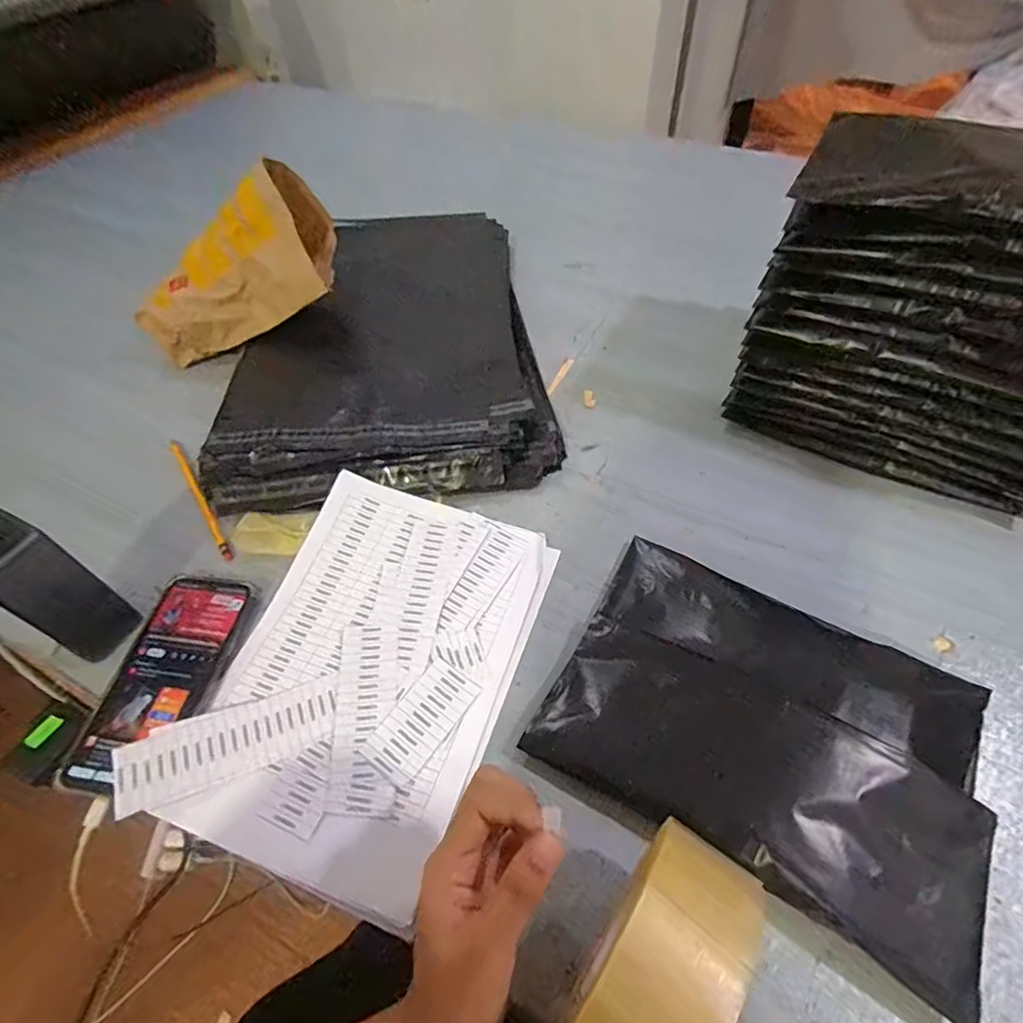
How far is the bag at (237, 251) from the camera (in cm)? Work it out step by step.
Edge pixels: (315, 195), (177, 366)
Actual span parallel to the image plane ≈ 24.9 cm
Span in pixels = √((315 − 177)² + (366 − 195)²) = 220 px
Focal length ≈ 550 px
Distance from the camera = focal length × actual span / span in pixels = 550 × 24.9 / 220 = 62.2 cm
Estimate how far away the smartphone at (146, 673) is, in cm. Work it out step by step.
Edge pixels: (222, 579), (98, 794)
Actual span parallel to the image plane ≈ 19.4 cm
Span in pixels = √((222 − 98)² + (794 − 579)²) = 248 px
Distance from the camera = focal length × actual span / span in pixels = 550 × 19.4 / 248 = 43.0 cm
